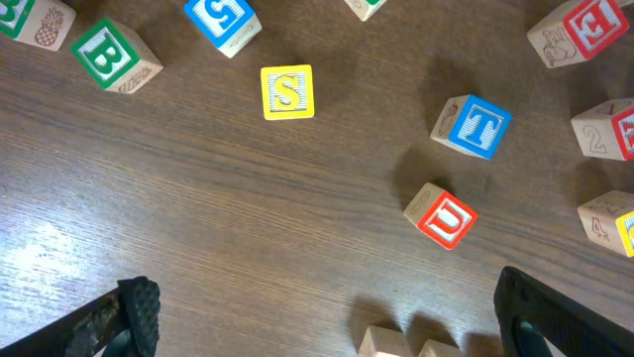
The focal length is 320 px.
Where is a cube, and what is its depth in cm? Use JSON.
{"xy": [472, 124], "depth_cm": 19.5}
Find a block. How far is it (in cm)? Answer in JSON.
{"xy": [113, 54], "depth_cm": 18.5}
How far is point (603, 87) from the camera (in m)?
0.222
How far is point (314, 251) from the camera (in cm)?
24.1
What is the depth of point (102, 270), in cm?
24.1
